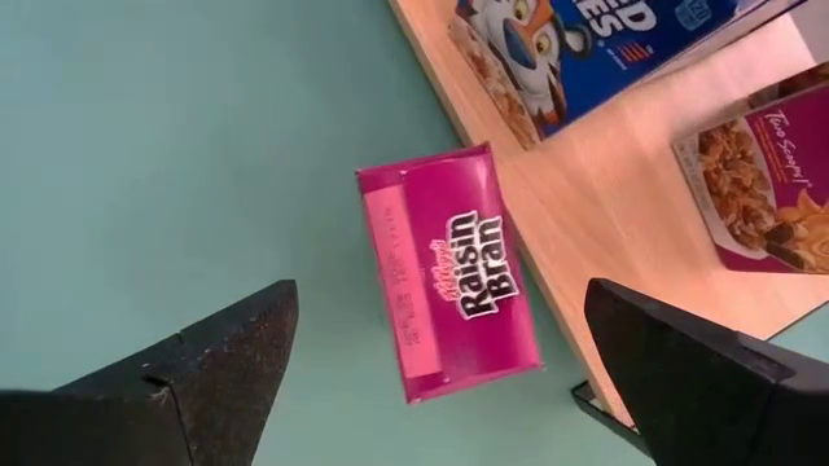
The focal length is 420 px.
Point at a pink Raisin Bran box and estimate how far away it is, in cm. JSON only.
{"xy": [442, 234], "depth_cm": 13.7}
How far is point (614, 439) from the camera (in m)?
0.265
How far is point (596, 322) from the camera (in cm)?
10.2
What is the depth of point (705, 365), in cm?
6.9
